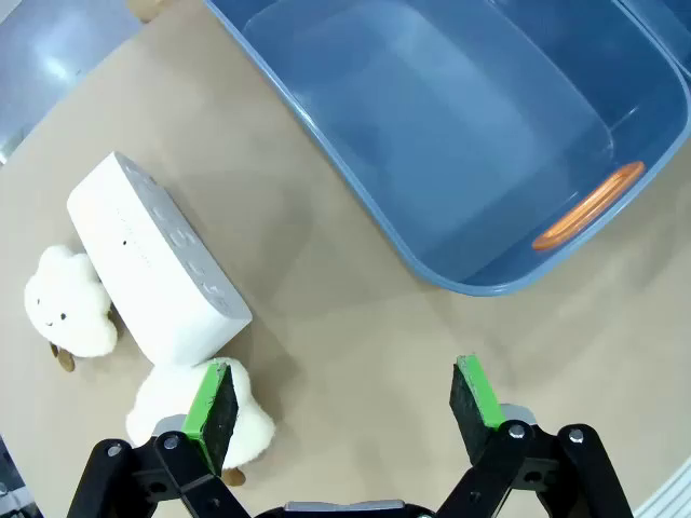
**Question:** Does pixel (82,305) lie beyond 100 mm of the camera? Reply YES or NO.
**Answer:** YES

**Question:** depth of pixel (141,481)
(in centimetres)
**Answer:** 8.5 cm.

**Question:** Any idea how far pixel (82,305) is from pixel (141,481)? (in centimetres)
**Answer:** 19.6 cm or so.

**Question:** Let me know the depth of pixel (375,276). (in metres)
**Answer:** Roughly 0.245 m.

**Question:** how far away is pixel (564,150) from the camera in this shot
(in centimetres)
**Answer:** Looks like 23.8 cm.

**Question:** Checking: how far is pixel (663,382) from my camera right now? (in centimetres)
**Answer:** Looks like 21.3 cm.

